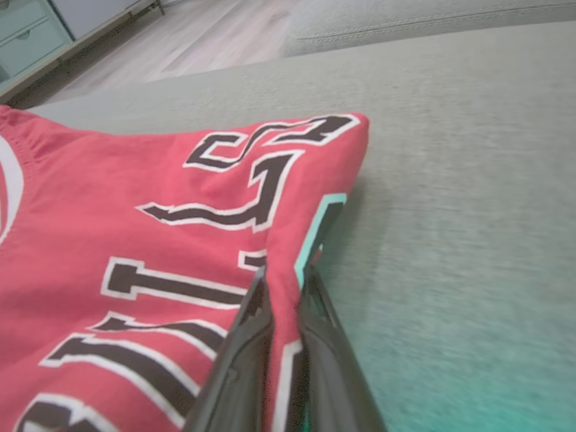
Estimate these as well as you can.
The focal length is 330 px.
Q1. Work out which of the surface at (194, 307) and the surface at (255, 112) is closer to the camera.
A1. the surface at (194, 307)

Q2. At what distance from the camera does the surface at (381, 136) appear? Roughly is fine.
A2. 16 cm

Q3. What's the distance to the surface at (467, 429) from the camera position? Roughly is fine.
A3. 7 cm

